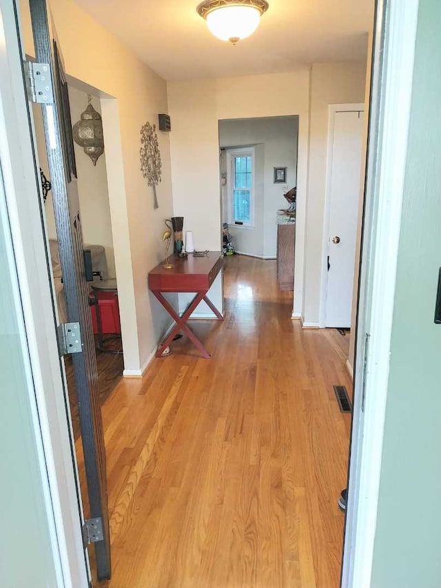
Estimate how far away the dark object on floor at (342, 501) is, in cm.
182.1
